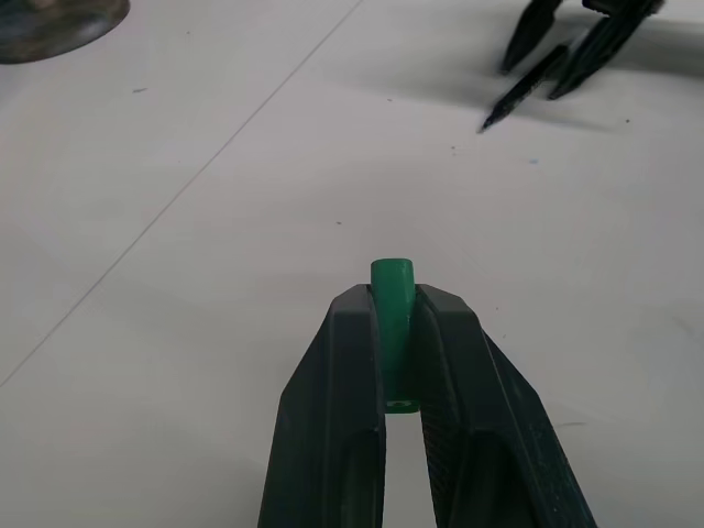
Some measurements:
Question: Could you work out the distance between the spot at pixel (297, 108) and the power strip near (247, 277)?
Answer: Power strip not found

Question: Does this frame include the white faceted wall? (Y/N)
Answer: N

